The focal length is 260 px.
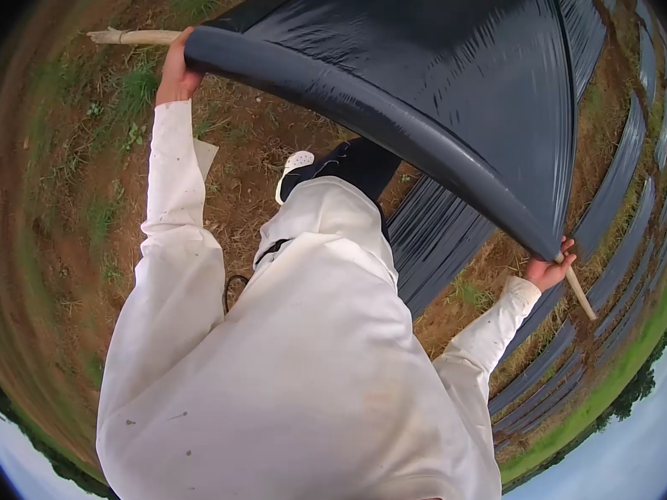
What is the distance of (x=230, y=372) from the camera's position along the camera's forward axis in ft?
0.531

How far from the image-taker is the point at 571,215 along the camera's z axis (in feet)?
4.543

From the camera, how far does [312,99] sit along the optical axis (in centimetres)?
29.6

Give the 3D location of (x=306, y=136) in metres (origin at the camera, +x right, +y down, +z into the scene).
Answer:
(-0.135, -0.552, 1.182)

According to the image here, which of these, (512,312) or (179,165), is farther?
(512,312)

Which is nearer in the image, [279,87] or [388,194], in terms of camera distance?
[279,87]

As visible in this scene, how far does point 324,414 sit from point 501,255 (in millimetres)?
1940

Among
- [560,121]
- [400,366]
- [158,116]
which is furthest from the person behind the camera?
[560,121]

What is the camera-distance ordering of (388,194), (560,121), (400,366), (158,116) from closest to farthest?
(400,366) < (158,116) < (560,121) < (388,194)

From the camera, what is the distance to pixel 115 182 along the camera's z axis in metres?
1.146

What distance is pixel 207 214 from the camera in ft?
3.984

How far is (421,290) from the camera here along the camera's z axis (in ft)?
4.728

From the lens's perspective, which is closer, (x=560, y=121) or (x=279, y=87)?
(x=279, y=87)

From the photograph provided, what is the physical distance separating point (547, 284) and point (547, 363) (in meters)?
3.169

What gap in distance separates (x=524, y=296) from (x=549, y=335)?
2.723 meters

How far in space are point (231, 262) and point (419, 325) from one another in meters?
1.362

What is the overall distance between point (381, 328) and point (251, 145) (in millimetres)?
1092

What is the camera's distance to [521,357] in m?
1.971

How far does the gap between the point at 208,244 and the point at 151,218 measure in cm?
9.1

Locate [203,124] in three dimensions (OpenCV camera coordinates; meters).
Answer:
(-0.586, -0.565, 0.964)

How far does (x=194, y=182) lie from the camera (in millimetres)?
308

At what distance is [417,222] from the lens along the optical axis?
4.303 ft

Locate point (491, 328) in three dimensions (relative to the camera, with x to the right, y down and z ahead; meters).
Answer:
(0.307, 0.151, 0.421)
